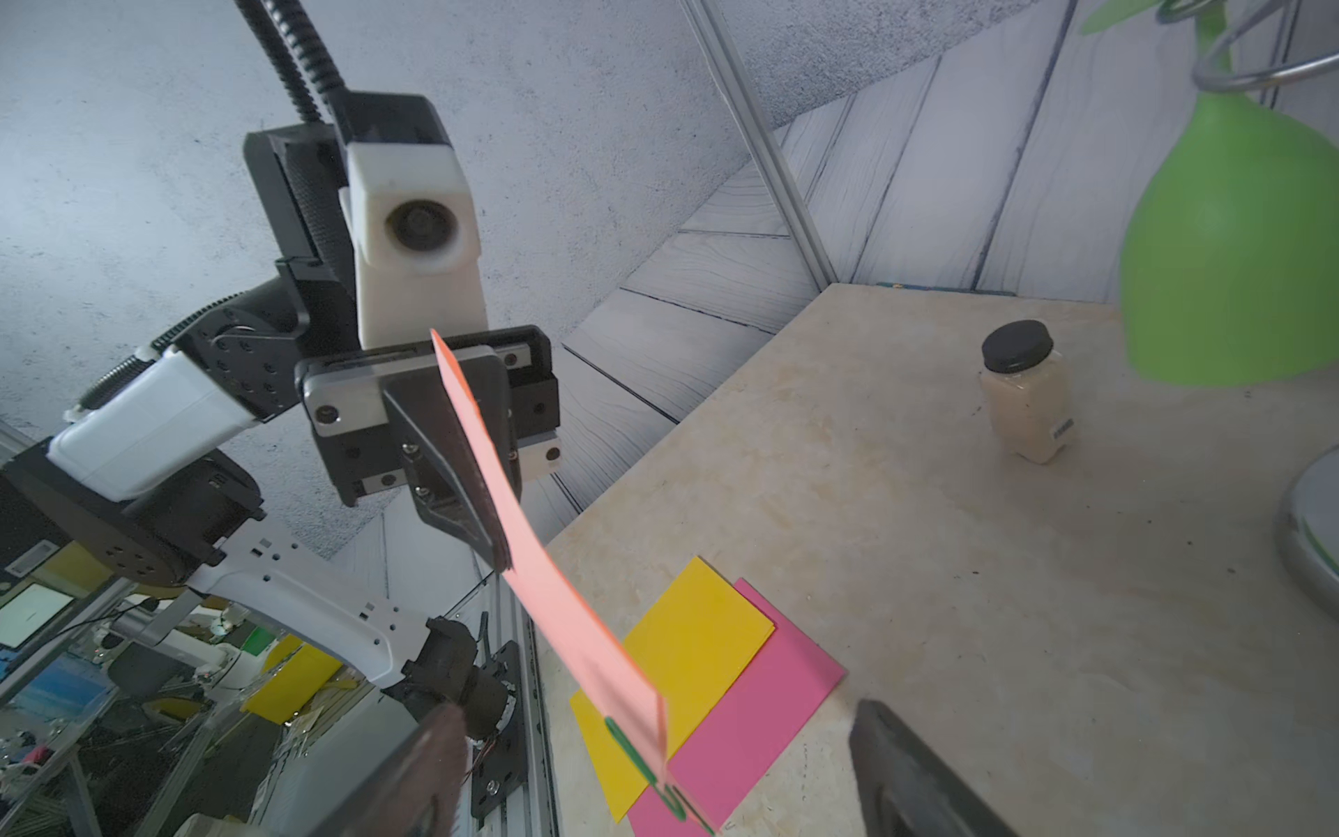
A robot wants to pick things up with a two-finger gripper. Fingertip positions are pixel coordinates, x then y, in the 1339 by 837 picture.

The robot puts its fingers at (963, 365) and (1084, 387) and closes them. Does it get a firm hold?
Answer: Yes

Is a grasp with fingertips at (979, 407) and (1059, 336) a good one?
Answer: Yes

